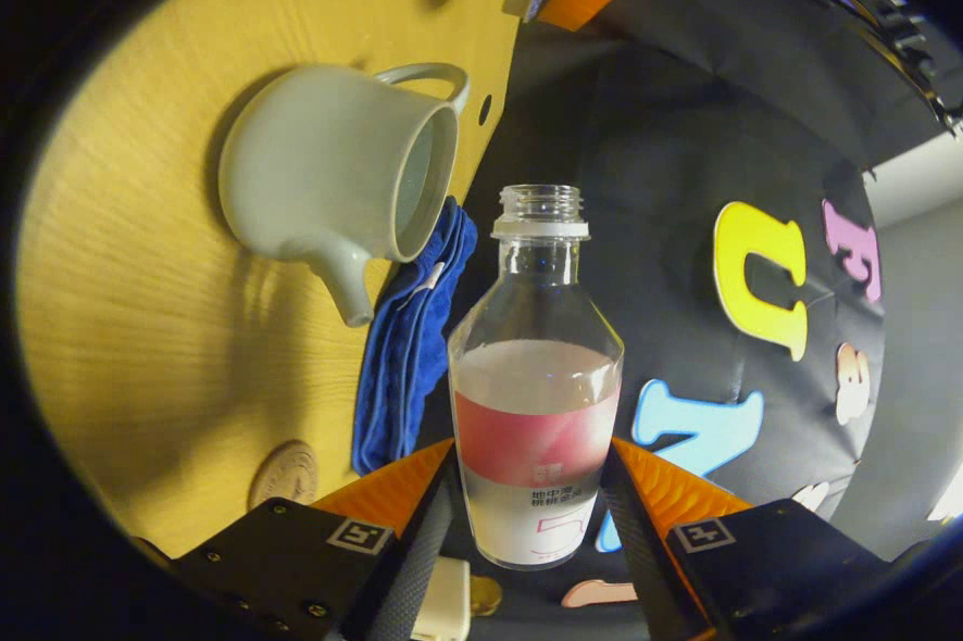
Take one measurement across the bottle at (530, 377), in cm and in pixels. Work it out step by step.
Physical size ≈ 5.3 cm
Edges: (450, 377), (620, 377)
Size in pixels = 620 - 450 = 170 px
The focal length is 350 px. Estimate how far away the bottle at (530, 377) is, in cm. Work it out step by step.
Depth = focal length · physical size / size in pixels = 350 · 5.3 / 170 = 10.9 cm
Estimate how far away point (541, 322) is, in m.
0.103
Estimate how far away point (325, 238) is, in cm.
4.9
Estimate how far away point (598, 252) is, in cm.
53.5
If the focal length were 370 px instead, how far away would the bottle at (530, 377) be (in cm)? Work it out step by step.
Depth = focal length · physical size / size in pixels = 370 · 5.3 / 170 = 11.5 cm
